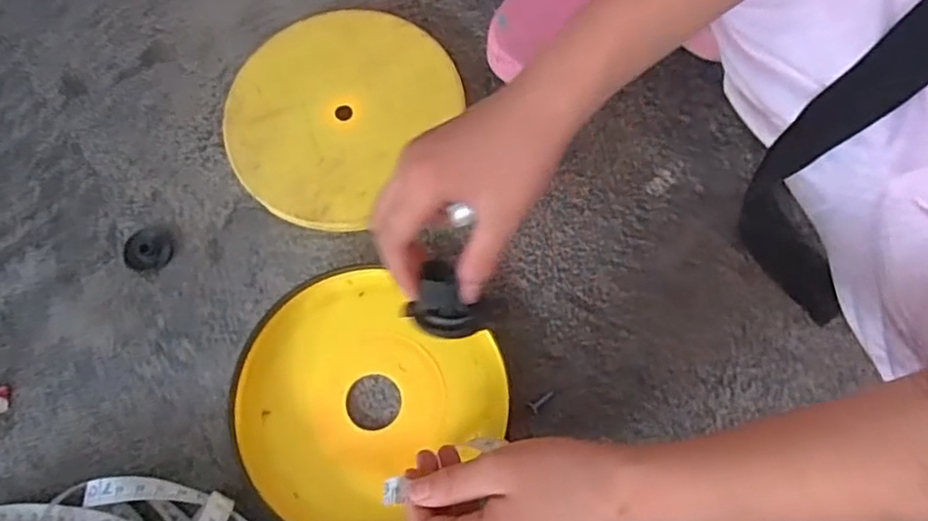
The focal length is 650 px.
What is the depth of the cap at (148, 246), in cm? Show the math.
Opposite edges: (123, 248), (174, 248)
Physical size ≈ 3.1 cm
Size in pixels = 174 - 123 = 51 px
Depth = focal length · physical size / size in pixels = 650 · 3.1 / 51 = 39.5 cm
